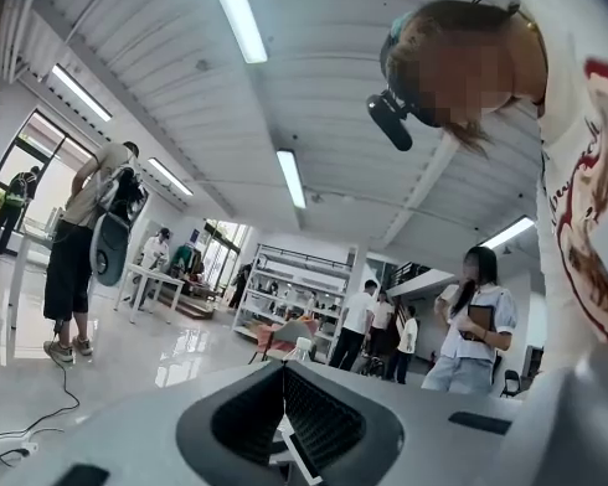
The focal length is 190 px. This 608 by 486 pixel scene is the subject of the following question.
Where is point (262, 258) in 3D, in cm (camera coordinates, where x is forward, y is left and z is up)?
(399.5, 90.1, -32.9)

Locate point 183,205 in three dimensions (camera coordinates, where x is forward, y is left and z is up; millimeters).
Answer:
(4706, 3393, 1173)

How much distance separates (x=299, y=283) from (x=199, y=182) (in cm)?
296.1

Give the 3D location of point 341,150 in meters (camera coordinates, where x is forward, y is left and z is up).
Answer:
(2.346, -0.498, 1.194)

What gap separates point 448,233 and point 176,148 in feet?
16.84

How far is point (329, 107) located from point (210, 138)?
1839 mm

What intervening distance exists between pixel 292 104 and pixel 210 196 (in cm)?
289.7

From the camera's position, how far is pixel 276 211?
433.4 cm

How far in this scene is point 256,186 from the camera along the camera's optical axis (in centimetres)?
357.5

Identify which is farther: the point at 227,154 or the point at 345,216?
the point at 345,216

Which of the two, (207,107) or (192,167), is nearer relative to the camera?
(207,107)

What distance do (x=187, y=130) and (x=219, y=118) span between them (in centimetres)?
69.1

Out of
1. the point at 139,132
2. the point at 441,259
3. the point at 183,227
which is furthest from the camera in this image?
the point at 183,227

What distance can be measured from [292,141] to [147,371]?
3.03 meters

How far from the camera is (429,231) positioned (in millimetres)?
3290

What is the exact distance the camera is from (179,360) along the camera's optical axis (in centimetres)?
151.2

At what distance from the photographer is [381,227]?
3.73 m

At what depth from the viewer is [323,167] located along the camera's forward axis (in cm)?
272.5

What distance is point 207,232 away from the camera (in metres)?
5.18

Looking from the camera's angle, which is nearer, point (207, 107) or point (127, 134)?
point (207, 107)

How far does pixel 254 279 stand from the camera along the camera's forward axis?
380.9cm

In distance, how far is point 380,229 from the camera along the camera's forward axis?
3824mm

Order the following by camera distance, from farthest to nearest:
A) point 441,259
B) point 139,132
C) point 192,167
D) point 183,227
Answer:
point 183,227
point 441,259
point 192,167
point 139,132
